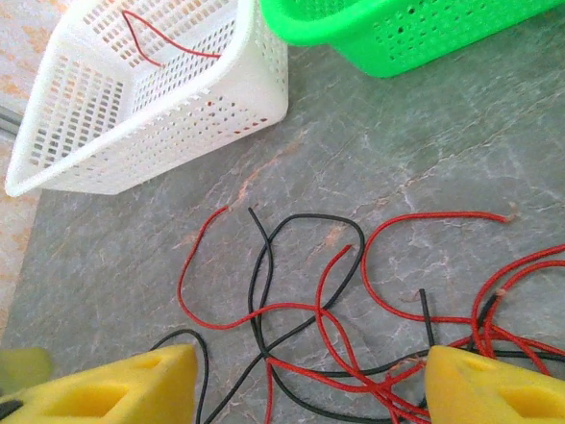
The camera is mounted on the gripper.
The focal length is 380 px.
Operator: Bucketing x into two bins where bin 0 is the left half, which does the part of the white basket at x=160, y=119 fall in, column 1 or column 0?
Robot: Column 0.
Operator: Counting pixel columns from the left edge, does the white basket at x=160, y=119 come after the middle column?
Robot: No.
